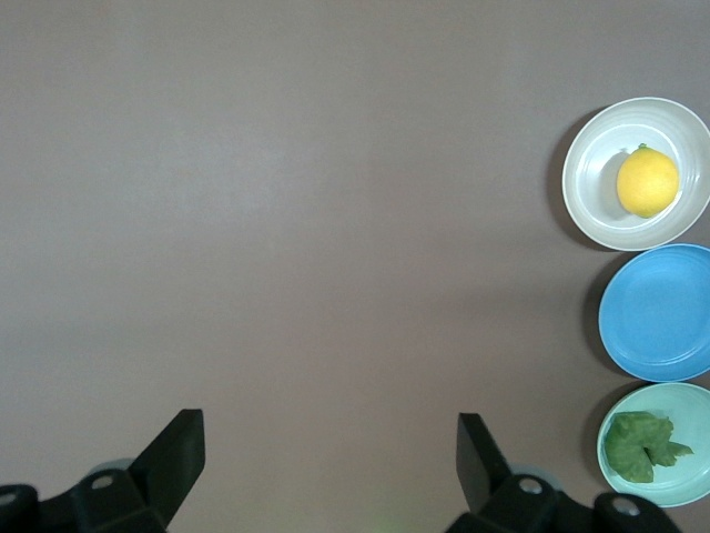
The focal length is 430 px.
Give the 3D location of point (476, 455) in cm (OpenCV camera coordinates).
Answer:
(3.4, 5.3, 12.3)

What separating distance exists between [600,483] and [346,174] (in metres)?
0.611

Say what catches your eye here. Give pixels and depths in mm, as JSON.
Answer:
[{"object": "lemon", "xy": [646, 181], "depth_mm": 528}, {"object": "lettuce", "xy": [643, 445], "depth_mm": 623}]

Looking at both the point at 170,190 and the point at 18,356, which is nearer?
the point at 170,190

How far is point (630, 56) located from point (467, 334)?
43.2 centimetres

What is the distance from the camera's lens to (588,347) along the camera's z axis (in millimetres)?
628

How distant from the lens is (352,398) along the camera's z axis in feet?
2.146

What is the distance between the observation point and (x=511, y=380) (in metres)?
0.640

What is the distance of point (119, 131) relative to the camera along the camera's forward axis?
1.980 ft

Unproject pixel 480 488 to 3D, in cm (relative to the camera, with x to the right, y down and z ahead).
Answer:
(3.4, 6.0, 11.9)

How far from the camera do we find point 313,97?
1.924 ft

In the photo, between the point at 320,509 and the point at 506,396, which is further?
the point at 320,509

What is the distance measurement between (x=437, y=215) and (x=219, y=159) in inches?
12.53

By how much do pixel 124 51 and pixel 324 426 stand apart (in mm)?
610

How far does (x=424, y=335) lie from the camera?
2.082ft

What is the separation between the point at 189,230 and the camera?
0.623 m

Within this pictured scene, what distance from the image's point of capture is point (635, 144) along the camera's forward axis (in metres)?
0.572

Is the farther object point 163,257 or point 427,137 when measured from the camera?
point 163,257
